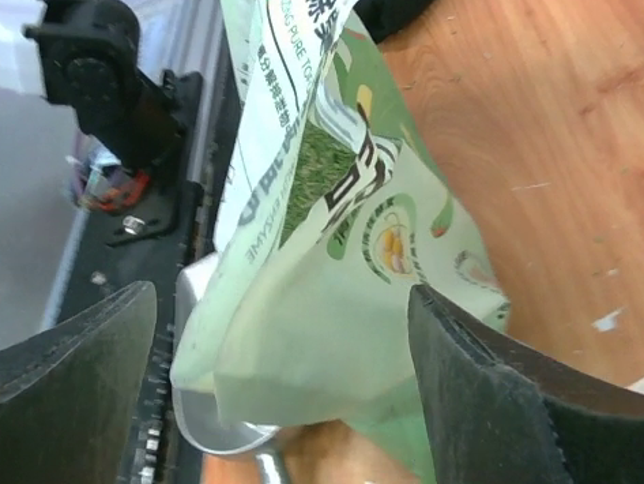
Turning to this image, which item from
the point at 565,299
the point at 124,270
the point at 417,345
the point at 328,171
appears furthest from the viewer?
the point at 124,270

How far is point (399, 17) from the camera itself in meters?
0.430

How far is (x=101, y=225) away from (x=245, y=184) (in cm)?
32.9

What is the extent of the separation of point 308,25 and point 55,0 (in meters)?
0.313

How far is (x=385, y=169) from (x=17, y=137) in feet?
1.986

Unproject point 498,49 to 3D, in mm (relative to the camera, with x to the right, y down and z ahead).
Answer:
(133, -145, 398)

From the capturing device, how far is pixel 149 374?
355 mm

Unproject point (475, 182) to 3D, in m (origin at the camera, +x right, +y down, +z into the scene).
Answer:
(0.098, -0.039, 0.342)

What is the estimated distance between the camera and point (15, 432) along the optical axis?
76 millimetres

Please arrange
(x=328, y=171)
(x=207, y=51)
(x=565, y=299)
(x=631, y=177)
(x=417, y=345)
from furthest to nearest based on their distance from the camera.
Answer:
(x=207, y=51) → (x=631, y=177) → (x=565, y=299) → (x=328, y=171) → (x=417, y=345)

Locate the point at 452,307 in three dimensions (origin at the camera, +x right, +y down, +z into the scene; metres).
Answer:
(0.030, 0.015, 0.125)

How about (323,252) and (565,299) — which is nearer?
(323,252)

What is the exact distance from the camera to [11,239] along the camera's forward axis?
50.9cm

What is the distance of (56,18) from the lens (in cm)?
37.5

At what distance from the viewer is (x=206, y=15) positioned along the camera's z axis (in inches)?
23.99

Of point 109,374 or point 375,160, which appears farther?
point 375,160

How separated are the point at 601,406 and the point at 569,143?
11.79 inches

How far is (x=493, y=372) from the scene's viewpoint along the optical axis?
0.283 ft

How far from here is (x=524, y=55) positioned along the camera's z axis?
1.261 ft

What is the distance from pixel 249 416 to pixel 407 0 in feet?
1.218

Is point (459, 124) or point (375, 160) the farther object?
point (459, 124)

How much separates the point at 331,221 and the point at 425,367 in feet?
0.177

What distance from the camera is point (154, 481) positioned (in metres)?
0.318
